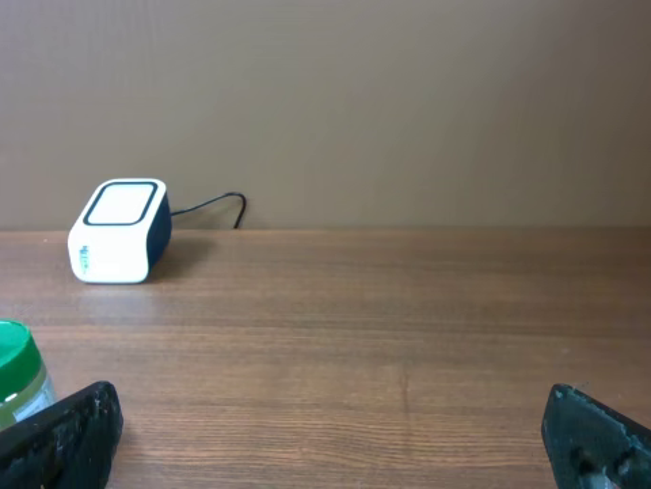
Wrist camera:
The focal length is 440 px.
> Along the viewing direction, how far away is pixel (297, 432), in mm? No need to be exact. Return JSON.
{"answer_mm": 315}
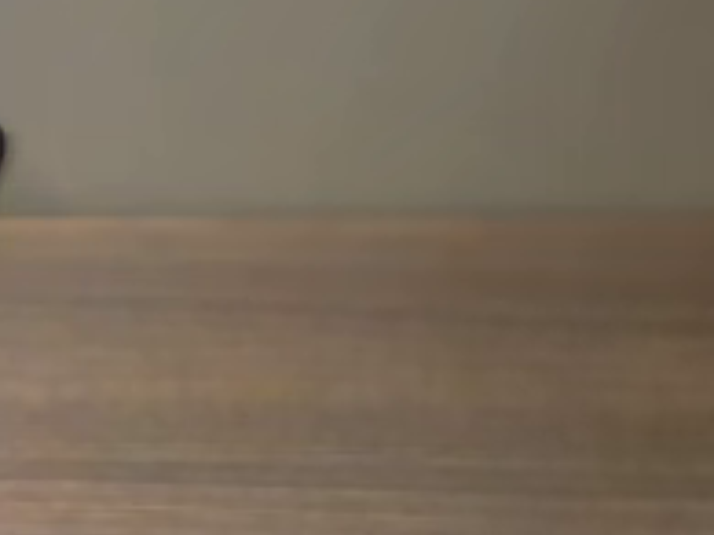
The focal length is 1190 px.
> Along the viewing direction, how far away is pixel (514, 192), in mm? No need to be exact. Return JSON.
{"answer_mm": 657}
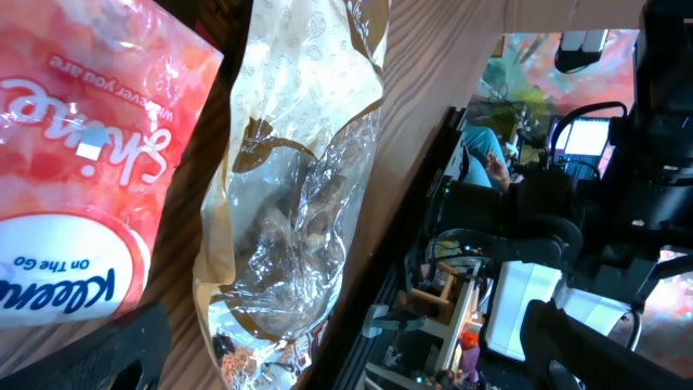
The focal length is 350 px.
> Along the viewing direction, how far away is pixel (128, 160), in mm? No need to be exact. Return JSON.
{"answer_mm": 75}
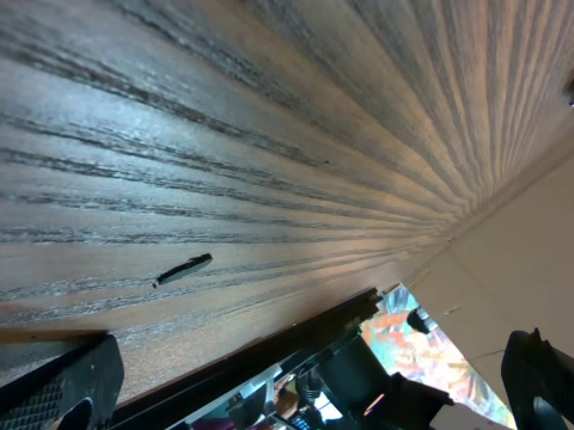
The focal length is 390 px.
> Along the viewing direction, how far away is pixel (547, 20), in mm? No need to be exact. Return JSON.
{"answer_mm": 92}
